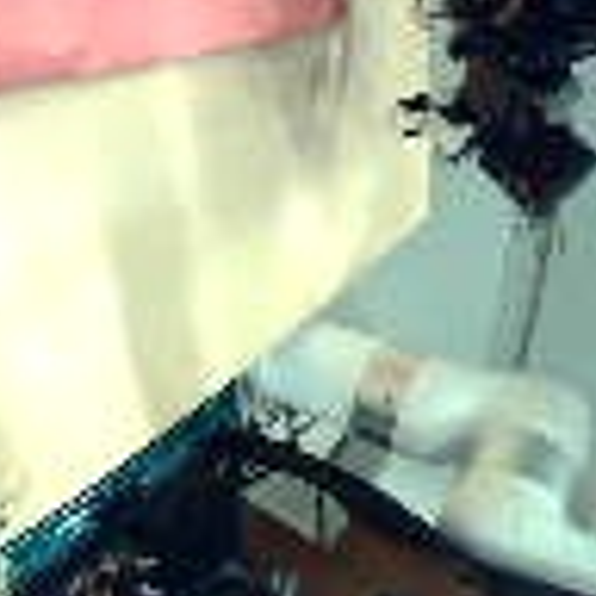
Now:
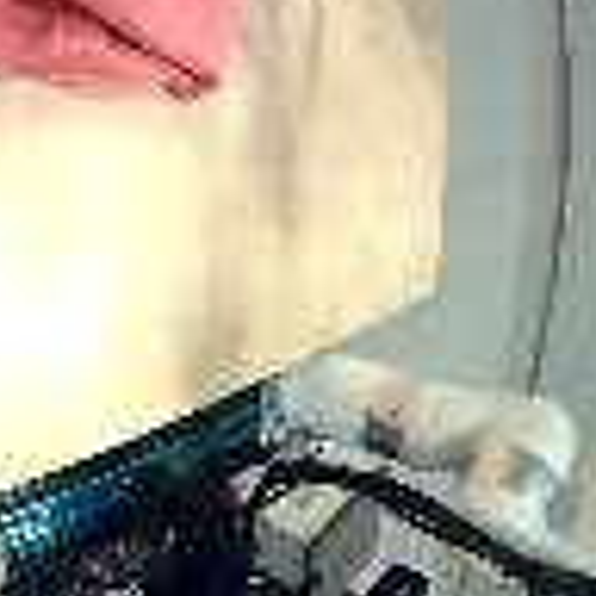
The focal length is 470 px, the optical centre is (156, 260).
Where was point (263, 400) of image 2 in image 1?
[236, 403]
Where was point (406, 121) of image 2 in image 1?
[384, 52]
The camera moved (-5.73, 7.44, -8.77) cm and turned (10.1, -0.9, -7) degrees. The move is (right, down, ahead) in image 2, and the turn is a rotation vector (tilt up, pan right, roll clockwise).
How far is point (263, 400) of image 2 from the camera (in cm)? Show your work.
In image 1: (236, 403)
Lens distortion: small
With the camera's turn undone = (236, 403) rotated by (-10.1, 0.9, 7) degrees = (225, 510)
Disparity in y = 510 - 400 = 110 px
Pixels from centre = 510 - 260 = 250 px
Depth = (focal length * move down - pixels from centre * move ahead) / disparity = (470 * 7.44 - 250 * (-8.77)) / 110 = (3496.8 - (-2192.5)) / 110 = 5689.3 / 110 = 51.7 cm
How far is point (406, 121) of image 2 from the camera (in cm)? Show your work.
In image 1: (384, 52)
Lens distortion: too large to triangulate
Estimated depth ≈ 57.2 cm
